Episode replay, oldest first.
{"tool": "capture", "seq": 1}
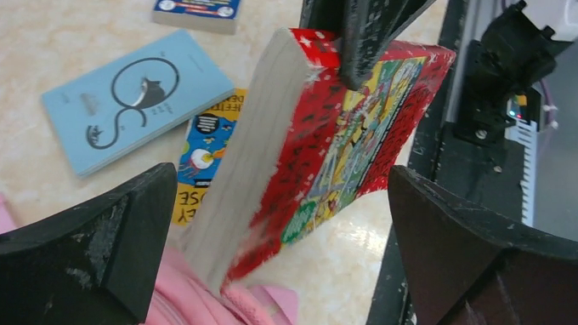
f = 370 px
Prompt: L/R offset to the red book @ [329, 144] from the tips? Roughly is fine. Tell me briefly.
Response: For the red book @ [329, 144]: 24 mm to the right.

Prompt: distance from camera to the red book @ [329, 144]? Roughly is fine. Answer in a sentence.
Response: It's 178 mm away.

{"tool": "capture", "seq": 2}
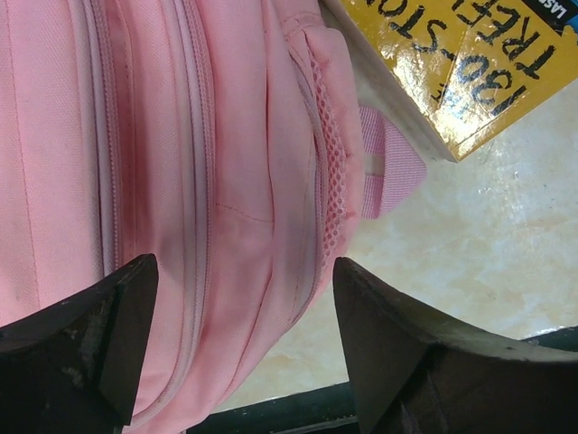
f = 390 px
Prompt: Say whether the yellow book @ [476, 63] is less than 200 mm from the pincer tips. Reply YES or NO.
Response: YES.

